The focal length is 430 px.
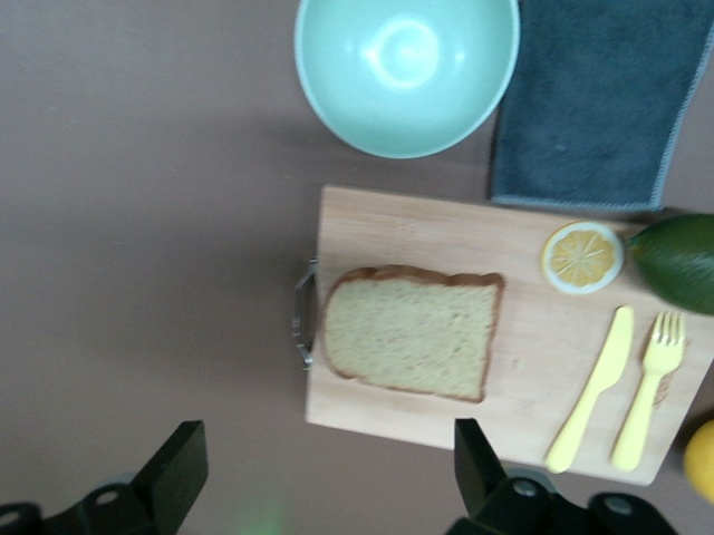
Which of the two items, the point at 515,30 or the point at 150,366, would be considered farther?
the point at 150,366

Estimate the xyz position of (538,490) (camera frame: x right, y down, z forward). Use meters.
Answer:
(0.043, 0.053, 0.102)

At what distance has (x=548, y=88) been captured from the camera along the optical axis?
298 mm

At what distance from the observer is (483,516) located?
9.2 centimetres

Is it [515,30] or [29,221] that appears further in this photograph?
[29,221]

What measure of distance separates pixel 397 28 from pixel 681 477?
462 millimetres

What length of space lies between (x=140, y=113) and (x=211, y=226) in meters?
0.107

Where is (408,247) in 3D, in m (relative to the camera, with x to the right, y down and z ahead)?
(0.040, -0.017, 0.351)

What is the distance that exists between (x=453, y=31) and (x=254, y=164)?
178 mm

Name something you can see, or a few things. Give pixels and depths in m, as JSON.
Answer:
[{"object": "yellow knife", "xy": [589, 389], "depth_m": 0.368}, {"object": "lemon slice", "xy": [580, 258], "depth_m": 0.328}]

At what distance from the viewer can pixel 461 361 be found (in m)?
0.362

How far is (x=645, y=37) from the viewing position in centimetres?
27.9

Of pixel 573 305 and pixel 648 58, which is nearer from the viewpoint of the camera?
pixel 648 58

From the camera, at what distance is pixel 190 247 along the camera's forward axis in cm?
38.9

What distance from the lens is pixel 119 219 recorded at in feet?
1.277

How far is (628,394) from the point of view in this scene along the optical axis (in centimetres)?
36.5

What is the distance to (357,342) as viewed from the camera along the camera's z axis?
369mm

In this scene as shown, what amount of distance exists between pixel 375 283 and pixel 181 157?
0.193 metres
